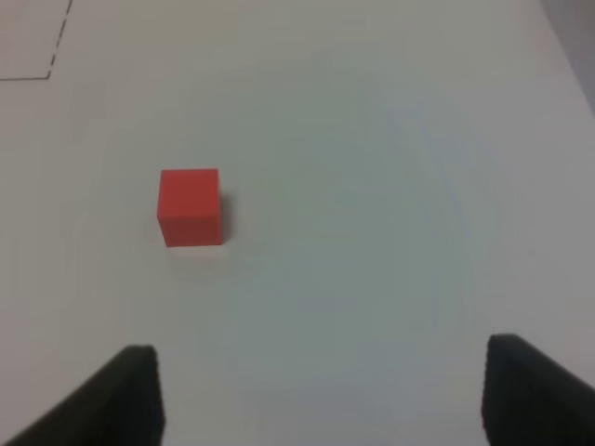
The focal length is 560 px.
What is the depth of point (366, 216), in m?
0.423
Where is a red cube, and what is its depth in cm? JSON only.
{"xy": [191, 207], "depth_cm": 38.1}
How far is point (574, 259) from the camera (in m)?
0.400
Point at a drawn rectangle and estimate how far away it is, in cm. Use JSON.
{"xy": [49, 76], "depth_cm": 51.7}
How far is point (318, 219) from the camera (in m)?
0.421
